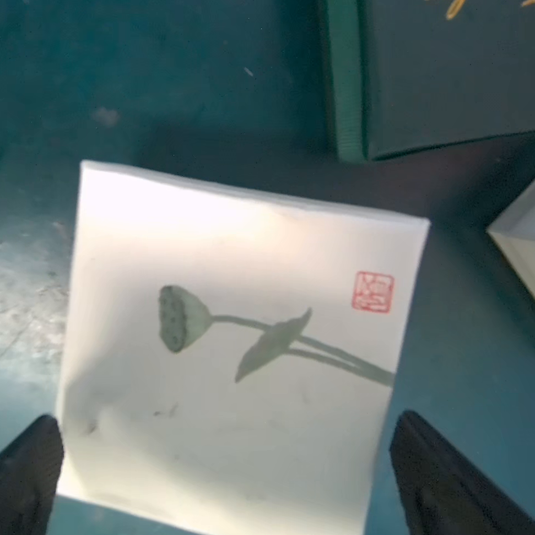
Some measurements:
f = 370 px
Question: What left-right shift would put the TCP in line with the dark green box at (448, 64)?
Answer: Right by 2.6 inches.

Question: What depth would a depth sensor at the camera report for the white box at (220, 438)?
Answer: 3.8 inches.

Question: Looking at this wrist-camera photo, should the end effector go up or down to be pointed right at the dark green box at (448, 64)?
Answer: Up.

Question: How much further along its pointing direction must the tool tip go to reach the level of the dark green box at (448, 64)?
Answer: 2.1 inches.

